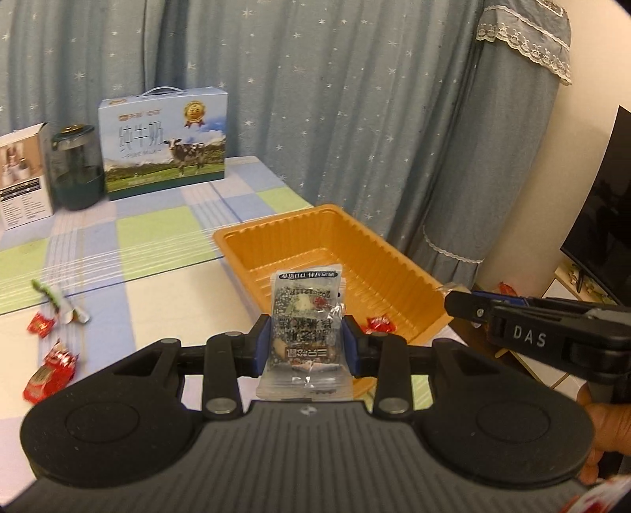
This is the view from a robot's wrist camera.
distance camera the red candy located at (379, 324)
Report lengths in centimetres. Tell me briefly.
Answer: Estimated at 35.4 centimeters.
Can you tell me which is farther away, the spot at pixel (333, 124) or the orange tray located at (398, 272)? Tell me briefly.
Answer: Farther: the spot at pixel (333, 124)
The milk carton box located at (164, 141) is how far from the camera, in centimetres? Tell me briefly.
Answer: About 52.8 centimeters.
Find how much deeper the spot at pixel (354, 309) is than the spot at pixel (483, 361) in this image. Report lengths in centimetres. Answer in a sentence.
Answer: The spot at pixel (354, 309) is farther by 32.3 centimeters.
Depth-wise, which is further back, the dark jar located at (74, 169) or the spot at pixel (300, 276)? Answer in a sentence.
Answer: I think the dark jar located at (74, 169).
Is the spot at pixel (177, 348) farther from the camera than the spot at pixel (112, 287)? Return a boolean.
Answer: false
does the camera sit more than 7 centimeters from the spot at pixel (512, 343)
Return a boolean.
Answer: true
